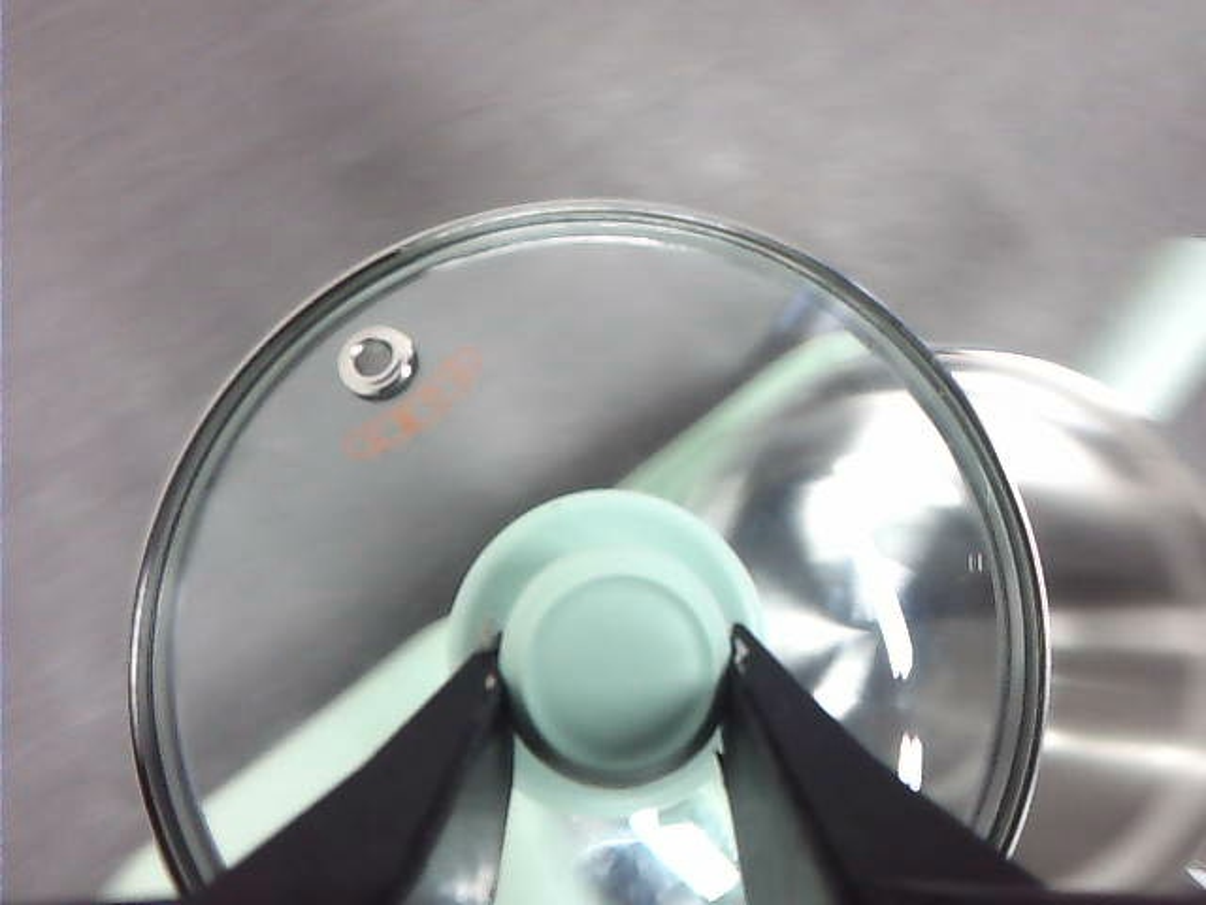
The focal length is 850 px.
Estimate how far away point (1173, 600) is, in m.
0.25
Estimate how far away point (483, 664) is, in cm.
10.8
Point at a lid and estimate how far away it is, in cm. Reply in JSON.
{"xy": [517, 359], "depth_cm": 15.6}
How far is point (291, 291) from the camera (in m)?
0.39
